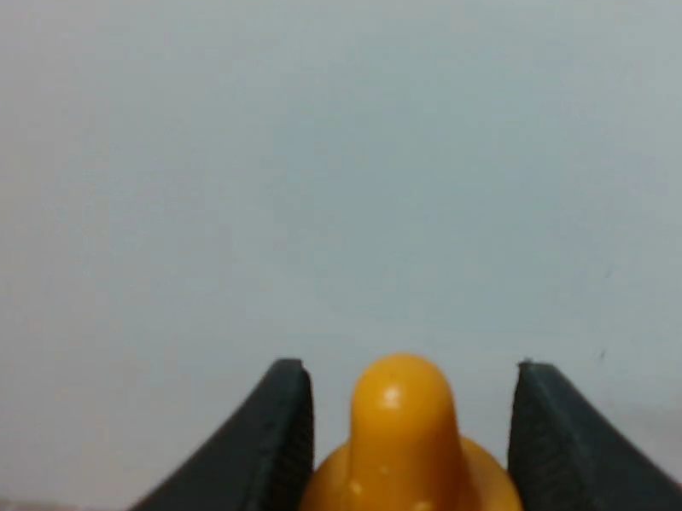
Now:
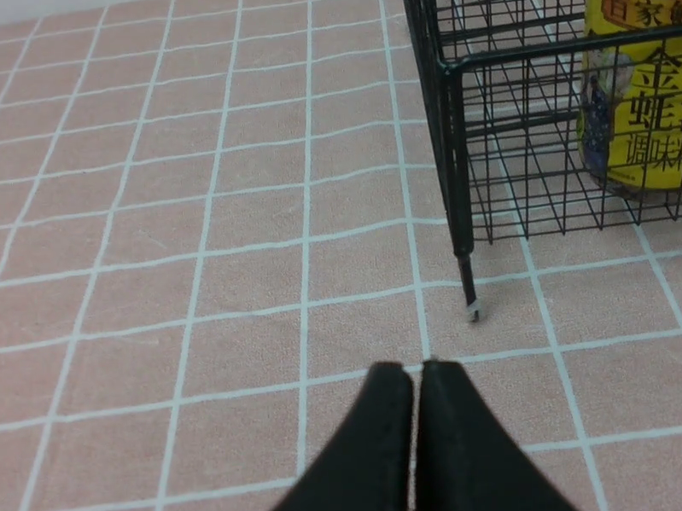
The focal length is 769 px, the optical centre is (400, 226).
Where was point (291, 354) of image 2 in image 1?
out of view
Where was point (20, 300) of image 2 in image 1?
out of view
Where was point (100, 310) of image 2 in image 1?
out of view
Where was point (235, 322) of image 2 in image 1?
out of view
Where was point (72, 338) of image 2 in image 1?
out of view
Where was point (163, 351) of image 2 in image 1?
out of view
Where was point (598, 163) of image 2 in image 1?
out of view
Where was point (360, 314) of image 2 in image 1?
out of view
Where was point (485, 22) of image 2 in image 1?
out of view
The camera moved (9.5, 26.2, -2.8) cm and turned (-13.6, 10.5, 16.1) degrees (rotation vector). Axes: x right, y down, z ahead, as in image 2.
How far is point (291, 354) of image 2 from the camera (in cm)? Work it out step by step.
In image 1: out of view, so can't triangulate
Depth by eye ≈ 33.3 cm
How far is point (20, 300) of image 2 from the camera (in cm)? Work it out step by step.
In image 1: out of view, so can't triangulate
Depth by eye ≈ 37.4 cm
